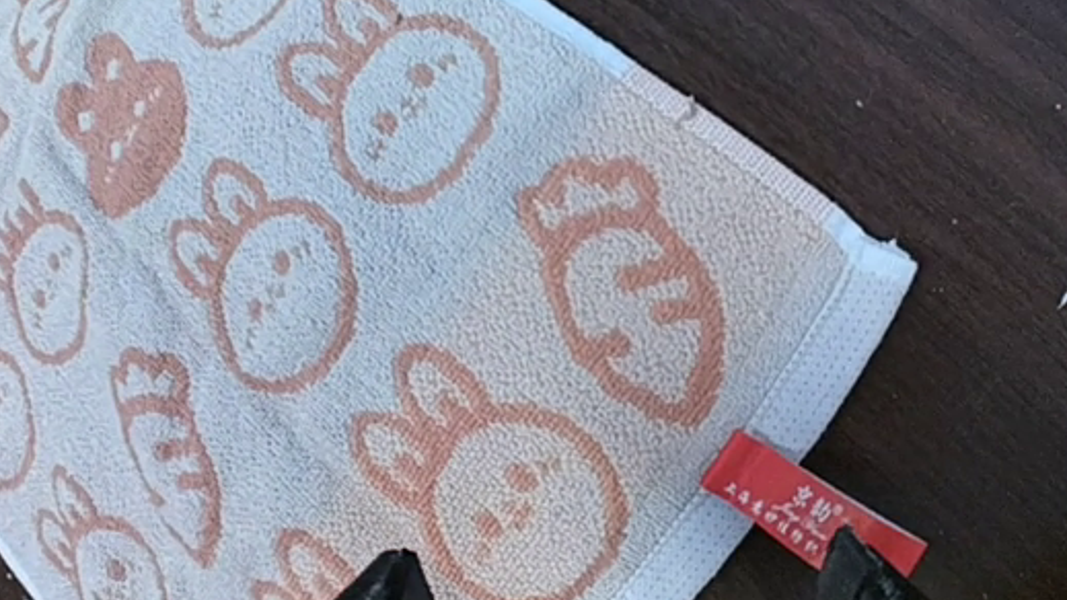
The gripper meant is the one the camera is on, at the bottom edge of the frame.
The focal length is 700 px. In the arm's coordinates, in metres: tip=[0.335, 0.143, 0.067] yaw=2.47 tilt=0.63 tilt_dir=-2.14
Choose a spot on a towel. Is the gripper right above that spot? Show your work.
Towel: pixel (346, 261)
Going straight down, the gripper lands at: (644, 511)
Offset right in the image ≈ -0.072 m
Offset up in the image ≈ 0.059 m
Image right, in the arm's axes = (cos(yaw), sin(yaw)) = (cos(2.47), sin(2.47)) = (-0.783, 0.622)
Image up, in the arm's axes = (-sin(yaw), cos(yaw)) = (-0.622, -0.783)
Move = offset right × image right + offset up × image up = -0.072 × (-0.783, 0.622) + 0.059 × (-0.622, -0.783) = (0.020, -0.091) m
Goal = tip + move = (0.335, 0.143) + (0.020, -0.091) = (0.355, 0.052) m
Length of the move = √(0.020² + (-0.091)²) = 0.093 m
Lined up (within 0.02 m)? 0.093 ≥ 0.02, so no
